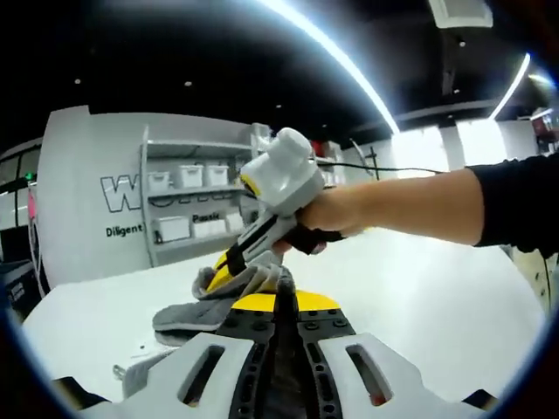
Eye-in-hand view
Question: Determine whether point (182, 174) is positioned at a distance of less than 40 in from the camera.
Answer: No

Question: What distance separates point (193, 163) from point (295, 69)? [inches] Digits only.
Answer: 80.2

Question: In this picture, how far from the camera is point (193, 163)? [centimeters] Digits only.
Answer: 243.8

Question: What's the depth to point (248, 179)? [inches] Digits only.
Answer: 7.1

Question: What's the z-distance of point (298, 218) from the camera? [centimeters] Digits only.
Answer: 18.9

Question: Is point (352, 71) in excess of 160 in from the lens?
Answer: No

